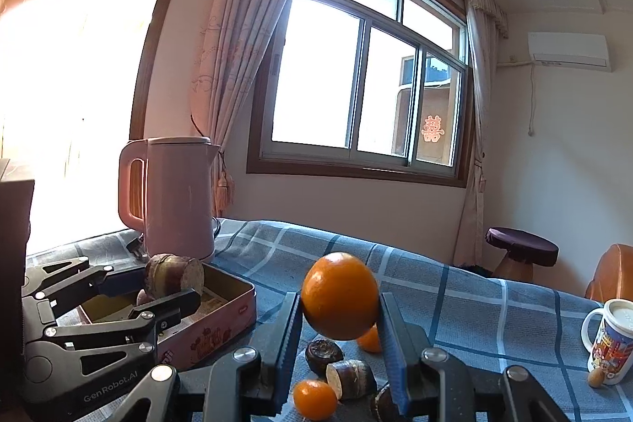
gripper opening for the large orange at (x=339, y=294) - 32 mm
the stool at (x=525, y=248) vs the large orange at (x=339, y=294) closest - the large orange
